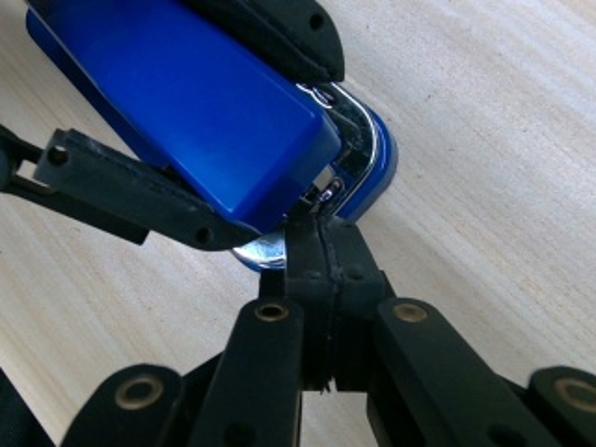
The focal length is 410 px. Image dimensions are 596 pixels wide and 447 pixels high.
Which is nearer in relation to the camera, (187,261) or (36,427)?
(187,261)

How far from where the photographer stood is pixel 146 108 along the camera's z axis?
0.233 ft

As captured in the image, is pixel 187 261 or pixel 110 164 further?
pixel 187 261

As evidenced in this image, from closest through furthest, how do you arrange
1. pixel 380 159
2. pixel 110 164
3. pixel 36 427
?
pixel 110 164
pixel 380 159
pixel 36 427

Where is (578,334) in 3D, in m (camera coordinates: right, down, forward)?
(0.074, 0.029, 0.109)

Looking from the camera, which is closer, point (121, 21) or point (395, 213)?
point (121, 21)

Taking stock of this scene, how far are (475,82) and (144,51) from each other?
9.2cm

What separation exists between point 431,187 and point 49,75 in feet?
0.463

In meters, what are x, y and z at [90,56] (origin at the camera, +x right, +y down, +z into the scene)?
(-0.040, -0.032, 0.075)

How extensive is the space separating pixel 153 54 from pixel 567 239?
0.366 ft

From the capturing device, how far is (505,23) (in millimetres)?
117

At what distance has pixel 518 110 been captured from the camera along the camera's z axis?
0.378 ft

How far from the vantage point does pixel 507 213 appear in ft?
0.375

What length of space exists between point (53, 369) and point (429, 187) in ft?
0.461

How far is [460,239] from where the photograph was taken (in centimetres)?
11.6

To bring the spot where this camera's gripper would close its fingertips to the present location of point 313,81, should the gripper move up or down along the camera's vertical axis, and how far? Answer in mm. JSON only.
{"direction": "up", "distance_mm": 35}

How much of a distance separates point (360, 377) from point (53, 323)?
120 mm

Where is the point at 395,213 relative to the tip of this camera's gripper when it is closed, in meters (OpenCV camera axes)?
(0.024, -0.009, 0.007)

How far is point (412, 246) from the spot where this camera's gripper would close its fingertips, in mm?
29

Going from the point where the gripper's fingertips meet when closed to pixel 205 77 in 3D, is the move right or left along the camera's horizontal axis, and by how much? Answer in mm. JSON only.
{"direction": "left", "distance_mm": 20}

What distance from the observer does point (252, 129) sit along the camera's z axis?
0.066 m

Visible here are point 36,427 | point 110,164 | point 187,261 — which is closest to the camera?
point 110,164

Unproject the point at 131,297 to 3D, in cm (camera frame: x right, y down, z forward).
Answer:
(-5.6, 2.5, 13.5)

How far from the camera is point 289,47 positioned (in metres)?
0.077

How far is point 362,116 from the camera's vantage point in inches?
4.30

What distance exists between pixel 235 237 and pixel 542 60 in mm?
100

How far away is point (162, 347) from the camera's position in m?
0.132
